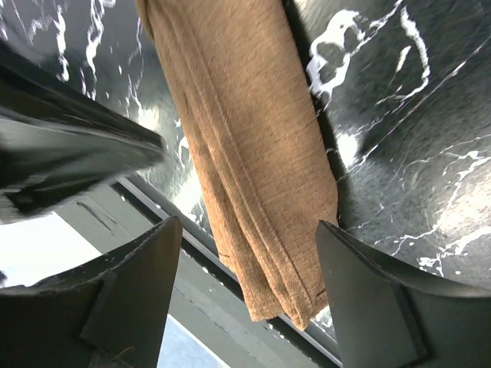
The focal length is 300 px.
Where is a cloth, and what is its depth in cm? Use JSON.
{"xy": [229, 57], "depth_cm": 16.2}
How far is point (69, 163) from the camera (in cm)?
14.7
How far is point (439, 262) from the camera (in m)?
0.19
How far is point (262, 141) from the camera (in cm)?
16.8
